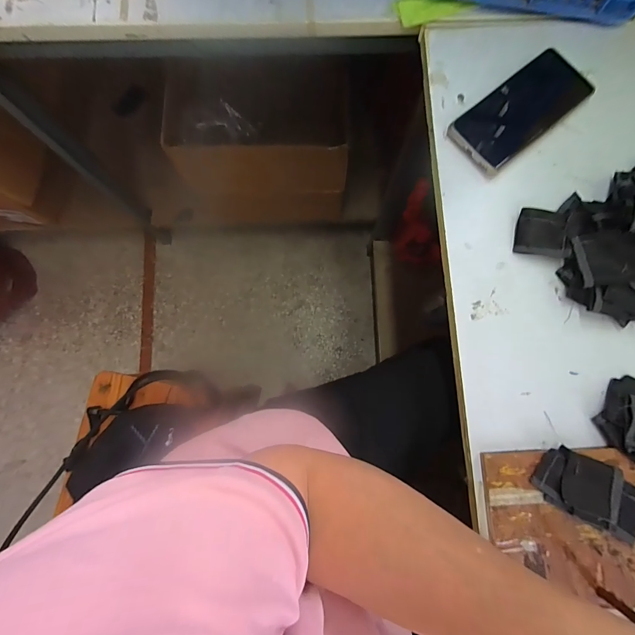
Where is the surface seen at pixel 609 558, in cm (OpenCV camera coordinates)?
(26.4, 21.8, 30.0)

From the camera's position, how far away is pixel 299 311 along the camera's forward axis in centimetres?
111.4

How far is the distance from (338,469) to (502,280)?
26.5 centimetres

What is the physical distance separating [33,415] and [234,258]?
32.18 inches

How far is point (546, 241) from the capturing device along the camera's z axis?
0.342 metres

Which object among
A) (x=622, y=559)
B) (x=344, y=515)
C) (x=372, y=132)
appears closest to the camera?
(x=344, y=515)

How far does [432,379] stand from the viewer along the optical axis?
42.4 centimetres

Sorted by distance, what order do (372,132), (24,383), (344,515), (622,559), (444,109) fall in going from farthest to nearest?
(24,383)
(372,132)
(444,109)
(622,559)
(344,515)

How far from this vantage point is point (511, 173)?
36.7cm

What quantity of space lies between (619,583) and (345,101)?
0.993m

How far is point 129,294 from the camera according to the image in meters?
1.140

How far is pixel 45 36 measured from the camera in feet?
1.350

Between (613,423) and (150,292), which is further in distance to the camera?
(150,292)

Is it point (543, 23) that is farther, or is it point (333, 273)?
point (333, 273)

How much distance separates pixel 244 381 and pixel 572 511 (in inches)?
36.85

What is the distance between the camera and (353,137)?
2.952 feet

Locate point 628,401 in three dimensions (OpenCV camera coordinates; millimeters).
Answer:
(300, 81, 319)

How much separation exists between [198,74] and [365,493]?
37.15 inches

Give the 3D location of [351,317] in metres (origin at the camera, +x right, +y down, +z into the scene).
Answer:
(0.111, 0.000, 1.103)

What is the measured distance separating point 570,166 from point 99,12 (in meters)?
0.580

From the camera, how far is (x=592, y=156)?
14.46 inches

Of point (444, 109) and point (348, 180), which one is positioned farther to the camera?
point (348, 180)

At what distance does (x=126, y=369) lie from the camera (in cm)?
111.2
